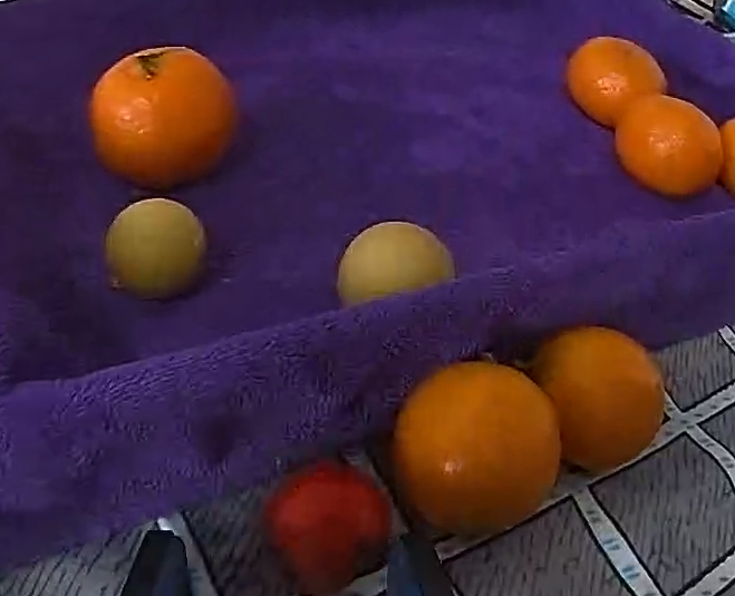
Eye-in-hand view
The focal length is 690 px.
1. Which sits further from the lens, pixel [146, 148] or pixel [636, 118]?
pixel [636, 118]
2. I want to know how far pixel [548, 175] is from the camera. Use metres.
0.225
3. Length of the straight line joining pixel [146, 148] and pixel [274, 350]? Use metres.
0.091
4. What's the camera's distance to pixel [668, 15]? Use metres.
0.308
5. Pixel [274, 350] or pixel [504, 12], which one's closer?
pixel [274, 350]
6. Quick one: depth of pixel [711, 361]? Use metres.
0.183
